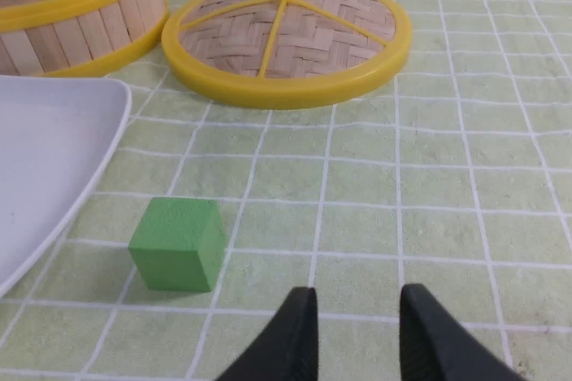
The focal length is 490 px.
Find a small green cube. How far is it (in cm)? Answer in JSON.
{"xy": [177, 246], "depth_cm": 23.6}
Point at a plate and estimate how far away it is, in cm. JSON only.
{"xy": [54, 119], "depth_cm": 35.8}
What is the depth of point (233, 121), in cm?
36.8
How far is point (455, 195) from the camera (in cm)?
31.1
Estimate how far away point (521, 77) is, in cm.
41.1
